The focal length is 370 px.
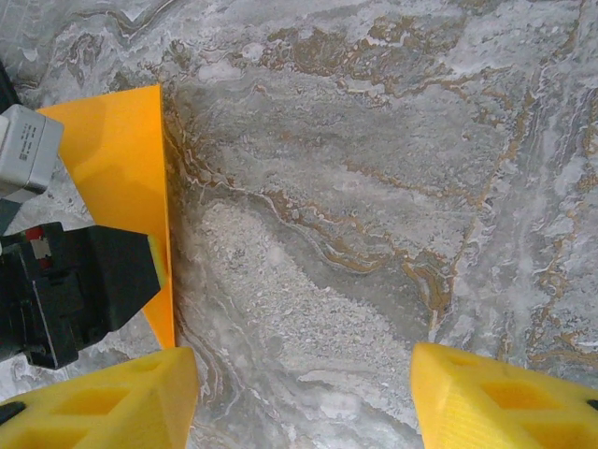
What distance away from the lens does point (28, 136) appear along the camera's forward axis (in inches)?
7.46

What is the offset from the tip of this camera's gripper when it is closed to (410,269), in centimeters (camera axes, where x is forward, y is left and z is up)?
(9.4, -5.6, 1.2)

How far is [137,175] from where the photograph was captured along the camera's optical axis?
24.8cm

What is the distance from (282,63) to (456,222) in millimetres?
143

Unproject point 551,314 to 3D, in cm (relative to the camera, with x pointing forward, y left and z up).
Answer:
(15.9, -11.0, -3.9)

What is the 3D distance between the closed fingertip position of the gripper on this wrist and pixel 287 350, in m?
0.133

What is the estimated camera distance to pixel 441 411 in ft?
0.247

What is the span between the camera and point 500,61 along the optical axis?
0.172 meters

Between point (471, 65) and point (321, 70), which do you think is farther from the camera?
point (321, 70)

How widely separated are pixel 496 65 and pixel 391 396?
17.3 centimetres

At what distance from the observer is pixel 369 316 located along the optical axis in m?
0.197

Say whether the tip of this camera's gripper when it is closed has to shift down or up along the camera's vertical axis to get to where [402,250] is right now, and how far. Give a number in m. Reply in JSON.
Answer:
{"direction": "up", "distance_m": 0.022}

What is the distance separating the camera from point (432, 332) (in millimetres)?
182

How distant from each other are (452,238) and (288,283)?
0.097 meters

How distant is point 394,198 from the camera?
193mm

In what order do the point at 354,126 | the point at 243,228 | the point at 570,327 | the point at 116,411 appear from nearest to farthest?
the point at 116,411 < the point at 570,327 < the point at 354,126 < the point at 243,228

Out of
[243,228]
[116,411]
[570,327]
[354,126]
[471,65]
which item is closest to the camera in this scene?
[116,411]

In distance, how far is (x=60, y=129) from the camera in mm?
203

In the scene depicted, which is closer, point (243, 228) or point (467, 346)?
point (467, 346)

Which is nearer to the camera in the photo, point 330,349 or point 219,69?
point 330,349

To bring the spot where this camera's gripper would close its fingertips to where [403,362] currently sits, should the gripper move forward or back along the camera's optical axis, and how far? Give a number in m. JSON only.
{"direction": "forward", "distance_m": 0.094}

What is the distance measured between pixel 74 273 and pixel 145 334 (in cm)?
12.0

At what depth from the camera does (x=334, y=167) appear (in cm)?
21.0

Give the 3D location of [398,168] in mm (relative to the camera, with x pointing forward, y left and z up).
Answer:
(193, -52, 30)

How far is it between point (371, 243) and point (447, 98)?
83mm

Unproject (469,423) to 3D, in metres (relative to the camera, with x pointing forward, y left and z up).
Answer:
(0.063, -0.030, -0.035)

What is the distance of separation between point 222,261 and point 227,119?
0.097m
